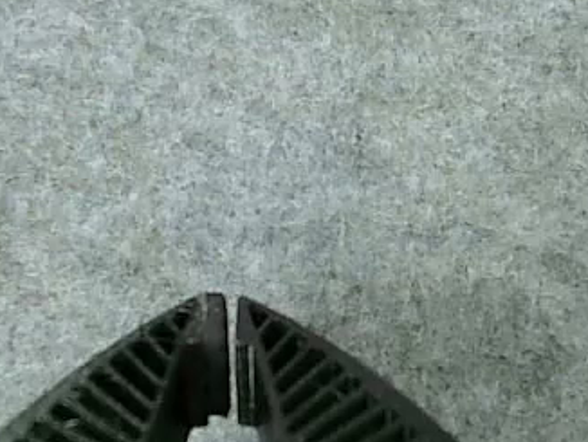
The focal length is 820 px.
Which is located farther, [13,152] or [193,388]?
[13,152]

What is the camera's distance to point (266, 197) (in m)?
0.165

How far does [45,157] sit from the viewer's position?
6.69 inches

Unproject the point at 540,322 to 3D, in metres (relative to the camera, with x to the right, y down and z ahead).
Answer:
(0.046, 0.019, 0.157)

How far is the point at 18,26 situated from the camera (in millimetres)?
178

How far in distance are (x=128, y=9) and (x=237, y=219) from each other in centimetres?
5.4

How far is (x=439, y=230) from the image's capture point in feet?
0.531

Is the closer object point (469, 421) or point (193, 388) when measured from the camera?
point (193, 388)

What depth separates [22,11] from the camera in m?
0.179

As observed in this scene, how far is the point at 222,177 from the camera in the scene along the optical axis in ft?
0.547

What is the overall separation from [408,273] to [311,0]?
63mm

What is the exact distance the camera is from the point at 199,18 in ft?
0.578

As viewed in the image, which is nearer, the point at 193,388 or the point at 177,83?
the point at 193,388

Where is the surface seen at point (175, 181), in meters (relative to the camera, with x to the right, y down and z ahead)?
(-0.024, -0.008, 0.167)

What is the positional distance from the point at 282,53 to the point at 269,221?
0.037 meters

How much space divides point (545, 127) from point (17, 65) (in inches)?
4.42

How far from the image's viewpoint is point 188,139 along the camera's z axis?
0.555ft

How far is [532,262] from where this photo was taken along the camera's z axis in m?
0.159

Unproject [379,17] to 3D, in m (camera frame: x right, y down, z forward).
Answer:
(0.018, -0.043, 0.174)

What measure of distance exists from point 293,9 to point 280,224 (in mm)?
48
